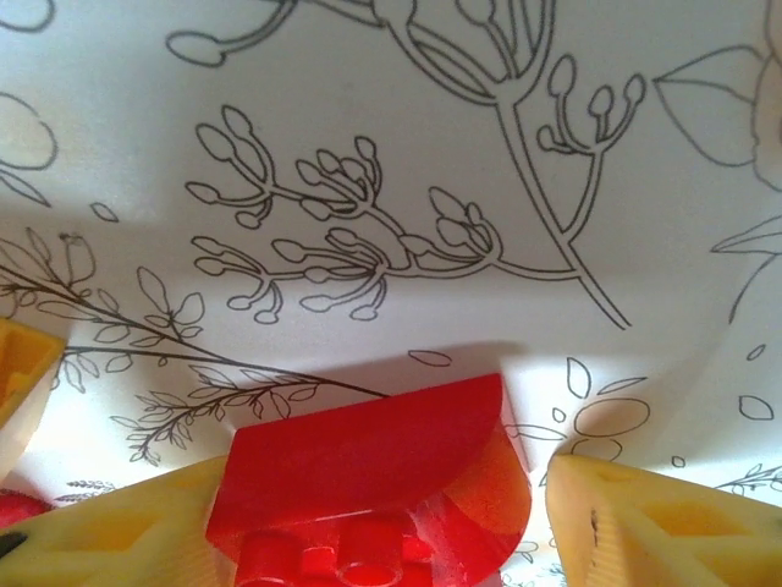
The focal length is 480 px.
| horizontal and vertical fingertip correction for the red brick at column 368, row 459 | 0.5 cm left and 1.9 cm up |
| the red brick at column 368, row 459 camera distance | 7.2 cm |
